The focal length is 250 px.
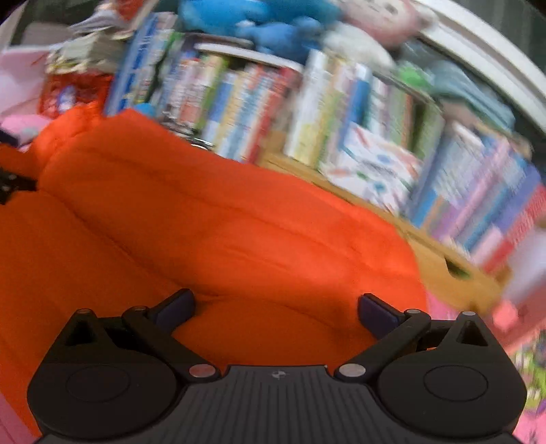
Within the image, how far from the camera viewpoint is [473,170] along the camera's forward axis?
312 mm

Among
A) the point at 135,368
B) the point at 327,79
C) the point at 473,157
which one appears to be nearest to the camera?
the point at 135,368

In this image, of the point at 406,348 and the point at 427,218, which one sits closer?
the point at 406,348

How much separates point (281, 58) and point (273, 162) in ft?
0.58

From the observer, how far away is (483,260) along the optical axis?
363mm

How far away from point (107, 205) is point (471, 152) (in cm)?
46.1

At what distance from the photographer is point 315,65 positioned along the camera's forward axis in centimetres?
36.9

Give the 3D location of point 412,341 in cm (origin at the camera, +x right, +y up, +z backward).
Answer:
(4.4, -3.4, -7.1)

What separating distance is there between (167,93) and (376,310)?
1.608 feet

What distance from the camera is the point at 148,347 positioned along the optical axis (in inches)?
2.63

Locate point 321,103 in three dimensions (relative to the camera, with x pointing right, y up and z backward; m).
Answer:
(0.073, 0.225, -0.390)

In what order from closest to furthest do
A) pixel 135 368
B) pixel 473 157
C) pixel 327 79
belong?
1. pixel 135 368
2. pixel 473 157
3. pixel 327 79

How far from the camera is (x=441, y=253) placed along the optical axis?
345 millimetres

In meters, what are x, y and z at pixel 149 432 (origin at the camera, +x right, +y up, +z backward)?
(-0.025, -0.037, -0.033)

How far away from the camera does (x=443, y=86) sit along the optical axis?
332 millimetres

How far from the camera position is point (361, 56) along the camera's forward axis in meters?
0.36

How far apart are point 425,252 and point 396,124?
0.22 m

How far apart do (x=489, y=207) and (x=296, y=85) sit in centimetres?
39.5

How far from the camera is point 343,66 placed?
1.174ft

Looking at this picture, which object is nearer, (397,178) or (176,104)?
(397,178)

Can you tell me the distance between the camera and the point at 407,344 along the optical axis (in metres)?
0.07

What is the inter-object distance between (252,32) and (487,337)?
1.654 feet

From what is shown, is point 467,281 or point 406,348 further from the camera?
point 467,281
